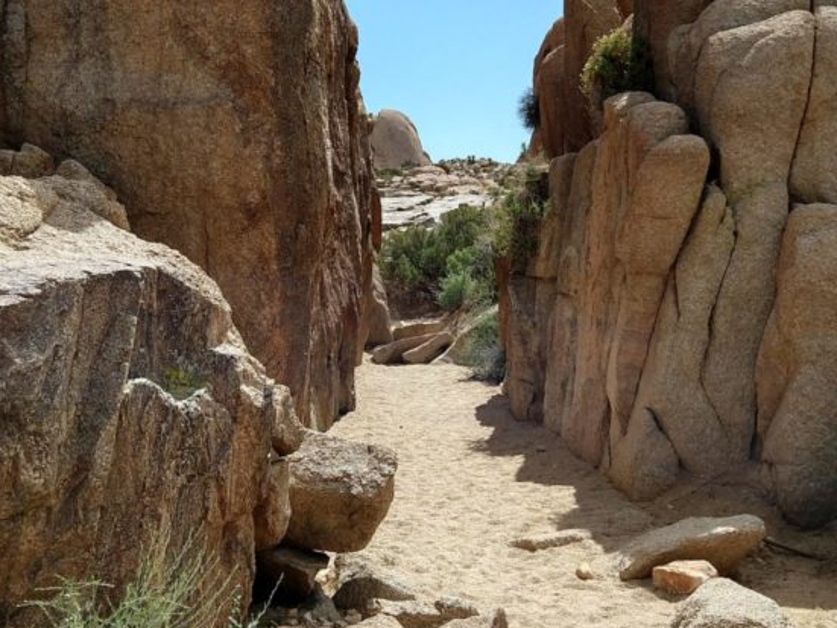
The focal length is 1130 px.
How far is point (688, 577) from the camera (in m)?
6.184
